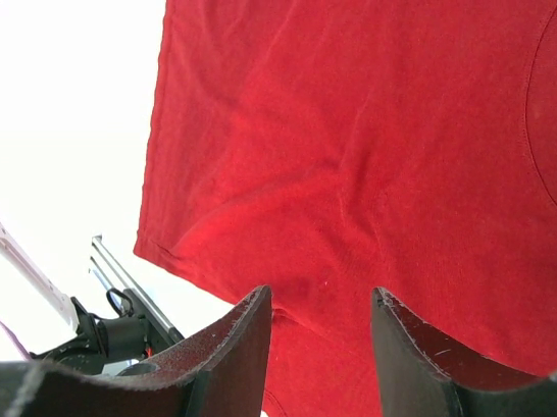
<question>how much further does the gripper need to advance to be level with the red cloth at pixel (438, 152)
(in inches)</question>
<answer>5.4</answer>
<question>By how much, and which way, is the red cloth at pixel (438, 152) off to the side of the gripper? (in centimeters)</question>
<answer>right 7.8</answer>
